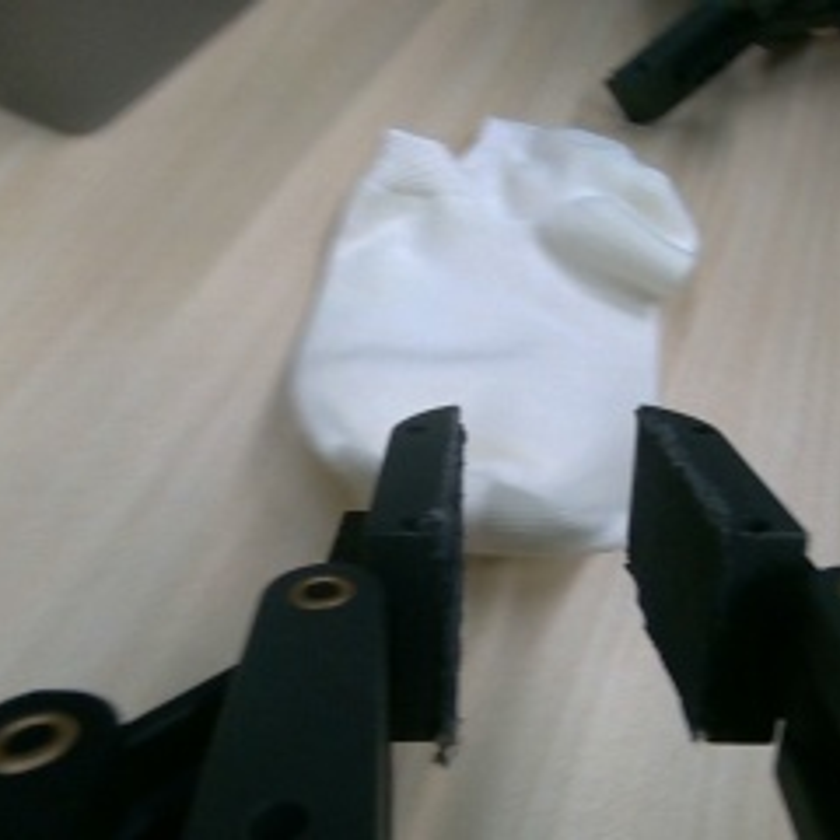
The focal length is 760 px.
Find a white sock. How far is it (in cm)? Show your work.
Position in the image: (512, 253)
Edges: (324, 291), (657, 374)
Size in the image = √((657 - 324)² + (374 - 291)²) = 343 px
Physical size ≈ 8.3 cm
Depth = focal length · physical size / size in the image = 760 · 8.3 / 343 = 18.4 cm
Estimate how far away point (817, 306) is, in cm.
21.7
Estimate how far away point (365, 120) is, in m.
0.22
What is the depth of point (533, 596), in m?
0.16
